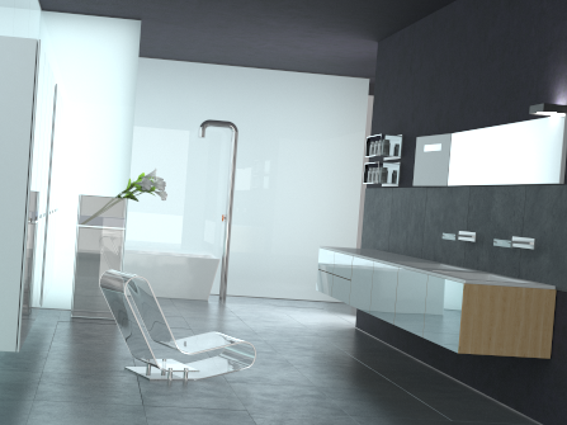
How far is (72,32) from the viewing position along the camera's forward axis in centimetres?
1430

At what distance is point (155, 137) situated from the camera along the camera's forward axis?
18.3m

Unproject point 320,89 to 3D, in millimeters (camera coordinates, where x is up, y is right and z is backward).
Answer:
(2036, 607, -18739)

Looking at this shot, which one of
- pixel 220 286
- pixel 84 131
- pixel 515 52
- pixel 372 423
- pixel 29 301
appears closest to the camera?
pixel 372 423

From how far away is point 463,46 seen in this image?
11356 mm

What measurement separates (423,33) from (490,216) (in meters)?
3.41

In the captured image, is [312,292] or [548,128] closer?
[548,128]

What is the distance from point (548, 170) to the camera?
8872 millimetres

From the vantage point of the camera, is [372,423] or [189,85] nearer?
[372,423]

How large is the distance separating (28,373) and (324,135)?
33.8 feet

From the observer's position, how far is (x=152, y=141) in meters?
18.3

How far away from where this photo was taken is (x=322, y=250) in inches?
542

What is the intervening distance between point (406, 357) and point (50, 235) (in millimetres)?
4066

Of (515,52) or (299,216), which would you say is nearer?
(515,52)

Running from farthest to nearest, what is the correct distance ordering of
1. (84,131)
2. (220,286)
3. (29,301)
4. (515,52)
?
(220,286), (84,131), (515,52), (29,301)

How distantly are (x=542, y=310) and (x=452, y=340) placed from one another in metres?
0.72

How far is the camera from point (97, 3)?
13474 mm

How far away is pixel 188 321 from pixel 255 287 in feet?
15.0

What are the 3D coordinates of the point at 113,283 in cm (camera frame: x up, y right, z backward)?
(-60, -143, -943)

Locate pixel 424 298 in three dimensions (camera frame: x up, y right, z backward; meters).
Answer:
(-0.73, 1.18, -9.45)

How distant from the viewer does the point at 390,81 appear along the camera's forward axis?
1416 centimetres

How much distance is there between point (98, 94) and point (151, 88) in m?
3.96

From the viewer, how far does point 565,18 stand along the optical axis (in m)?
8.90
